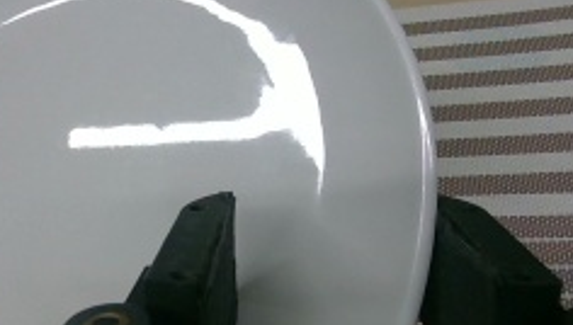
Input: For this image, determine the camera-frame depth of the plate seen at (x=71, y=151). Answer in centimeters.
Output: about 15.3 centimeters
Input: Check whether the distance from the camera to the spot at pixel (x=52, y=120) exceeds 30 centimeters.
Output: no
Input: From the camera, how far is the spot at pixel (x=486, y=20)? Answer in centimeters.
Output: about 30.9 centimeters
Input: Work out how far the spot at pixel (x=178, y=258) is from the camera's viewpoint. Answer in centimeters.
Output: about 7.5 centimeters
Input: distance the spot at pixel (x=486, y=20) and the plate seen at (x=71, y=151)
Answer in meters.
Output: about 0.249 meters
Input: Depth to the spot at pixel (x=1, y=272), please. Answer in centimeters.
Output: about 14.0 centimeters
